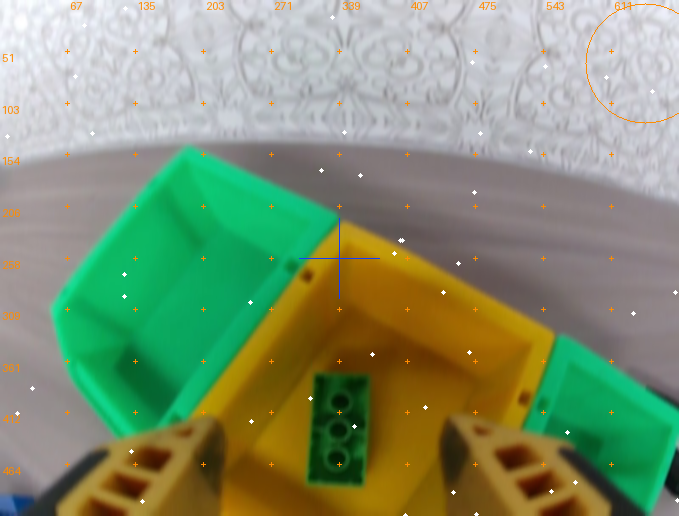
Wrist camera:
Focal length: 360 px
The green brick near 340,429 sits 17.5 cm from the camera.
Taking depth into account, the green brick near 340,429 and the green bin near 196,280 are 14.8 cm apart.
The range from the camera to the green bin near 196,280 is 24.7 cm.
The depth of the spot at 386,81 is 27.1 cm.
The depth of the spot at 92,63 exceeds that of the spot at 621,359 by 6.4 cm.
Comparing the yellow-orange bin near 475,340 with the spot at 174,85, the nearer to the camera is the yellow-orange bin near 475,340.
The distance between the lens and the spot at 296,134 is 33.8 cm.
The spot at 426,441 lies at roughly 18.7 cm from the camera.
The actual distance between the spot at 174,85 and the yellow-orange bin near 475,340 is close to 34.3 cm.
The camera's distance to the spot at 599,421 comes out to 15.1 cm.
